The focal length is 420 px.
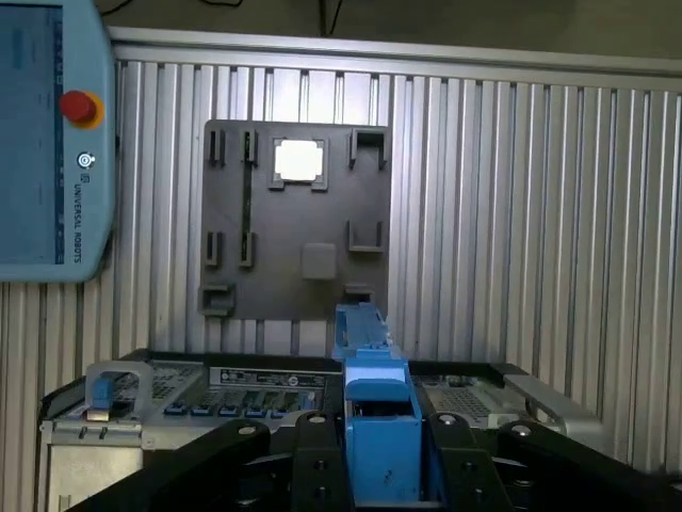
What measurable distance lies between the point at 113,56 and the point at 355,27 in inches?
41.06

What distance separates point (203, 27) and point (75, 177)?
1069 millimetres

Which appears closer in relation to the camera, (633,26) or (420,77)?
(420,77)

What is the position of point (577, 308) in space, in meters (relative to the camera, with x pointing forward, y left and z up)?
(0.480, -0.273, -0.055)

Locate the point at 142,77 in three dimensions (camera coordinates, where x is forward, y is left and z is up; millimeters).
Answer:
(459, 219, 202)

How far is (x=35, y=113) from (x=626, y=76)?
651 mm

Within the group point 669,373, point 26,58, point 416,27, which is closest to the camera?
point 26,58

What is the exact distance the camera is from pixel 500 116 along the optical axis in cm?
47.6

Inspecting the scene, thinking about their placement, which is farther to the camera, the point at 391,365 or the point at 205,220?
the point at 205,220

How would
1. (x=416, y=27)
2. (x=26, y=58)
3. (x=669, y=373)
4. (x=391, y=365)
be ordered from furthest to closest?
1. (x=416, y=27)
2. (x=669, y=373)
3. (x=26, y=58)
4. (x=391, y=365)

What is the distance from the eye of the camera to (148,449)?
0.303m

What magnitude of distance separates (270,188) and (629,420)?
0.491 meters

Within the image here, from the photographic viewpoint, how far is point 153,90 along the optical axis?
1.500ft

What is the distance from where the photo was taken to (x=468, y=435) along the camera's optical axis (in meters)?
0.100

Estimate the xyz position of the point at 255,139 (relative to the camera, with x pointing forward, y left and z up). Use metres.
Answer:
(0.437, 0.089, 0.127)

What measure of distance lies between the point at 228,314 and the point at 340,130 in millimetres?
236

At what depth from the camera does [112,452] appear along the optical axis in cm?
30.0

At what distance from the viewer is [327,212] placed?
18.21 inches

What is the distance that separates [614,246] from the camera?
48.2 cm

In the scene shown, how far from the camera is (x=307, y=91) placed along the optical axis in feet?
1.537

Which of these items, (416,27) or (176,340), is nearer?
(176,340)

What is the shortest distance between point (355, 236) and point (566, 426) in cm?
26.3

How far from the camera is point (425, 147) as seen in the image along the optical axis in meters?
0.475
